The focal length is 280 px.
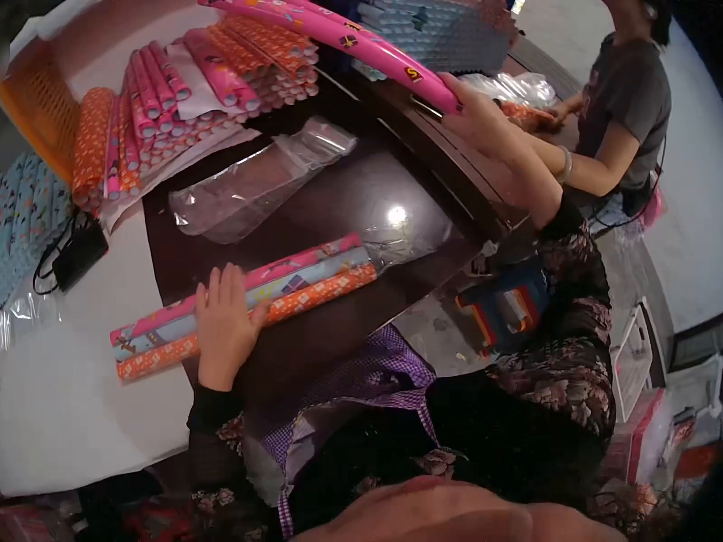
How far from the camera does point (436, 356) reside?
1.230 m

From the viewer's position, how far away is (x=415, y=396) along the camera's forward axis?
0.302 m

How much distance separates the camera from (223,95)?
370mm

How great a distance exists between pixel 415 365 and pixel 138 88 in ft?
2.827

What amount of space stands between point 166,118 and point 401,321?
3.890 ft

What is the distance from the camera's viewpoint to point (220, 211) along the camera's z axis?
448mm

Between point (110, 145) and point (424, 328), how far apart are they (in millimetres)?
1341

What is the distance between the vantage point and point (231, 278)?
380 mm

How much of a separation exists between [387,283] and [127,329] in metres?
0.511

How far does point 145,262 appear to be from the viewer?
1.489ft

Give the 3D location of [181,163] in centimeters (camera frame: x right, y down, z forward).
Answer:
(-37.2, -22.9, 46.2)

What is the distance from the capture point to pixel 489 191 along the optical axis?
0.487 meters

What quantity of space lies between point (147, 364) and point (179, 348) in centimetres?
7.0

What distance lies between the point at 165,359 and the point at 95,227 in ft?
1.120

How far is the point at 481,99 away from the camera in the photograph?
10.23 inches

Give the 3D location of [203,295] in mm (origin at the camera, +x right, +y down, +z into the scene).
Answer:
(-232, 37, 361)

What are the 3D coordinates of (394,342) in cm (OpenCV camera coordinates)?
(7.6, 15.9, 60.6)

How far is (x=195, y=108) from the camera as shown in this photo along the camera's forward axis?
34.7 cm
